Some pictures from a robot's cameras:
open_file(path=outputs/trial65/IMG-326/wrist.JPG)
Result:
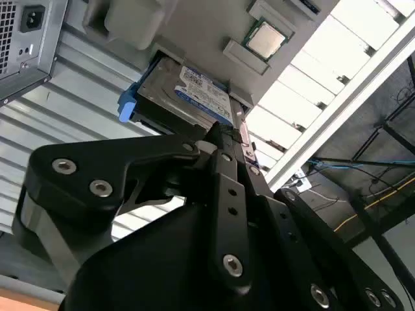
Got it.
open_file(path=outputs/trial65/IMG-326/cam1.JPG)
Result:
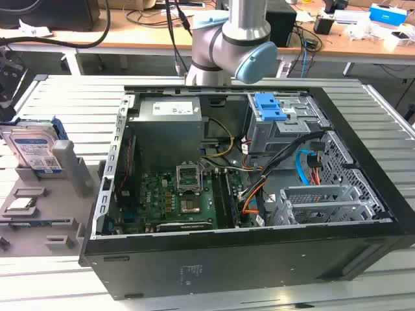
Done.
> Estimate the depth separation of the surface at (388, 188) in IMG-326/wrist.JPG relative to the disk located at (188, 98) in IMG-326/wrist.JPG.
Around 47.8 inches, I think.
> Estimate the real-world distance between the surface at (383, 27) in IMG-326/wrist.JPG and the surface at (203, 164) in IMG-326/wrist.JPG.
Looks like 11.9 inches.
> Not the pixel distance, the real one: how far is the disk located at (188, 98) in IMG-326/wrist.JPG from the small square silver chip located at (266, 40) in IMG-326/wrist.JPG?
Roughly 5.1 inches in a straight line.
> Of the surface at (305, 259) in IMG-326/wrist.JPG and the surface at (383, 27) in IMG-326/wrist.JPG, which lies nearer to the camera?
Should be the surface at (305, 259) in IMG-326/wrist.JPG.
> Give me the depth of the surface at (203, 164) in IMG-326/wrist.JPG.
I'd estimate 4.5 inches.
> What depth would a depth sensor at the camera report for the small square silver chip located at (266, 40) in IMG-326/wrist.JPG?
Somewhere near 11.0 inches.
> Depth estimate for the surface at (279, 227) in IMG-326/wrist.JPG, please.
Its depth is about 3.4 inches.
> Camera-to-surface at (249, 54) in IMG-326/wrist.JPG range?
Roughly 11.4 inches.
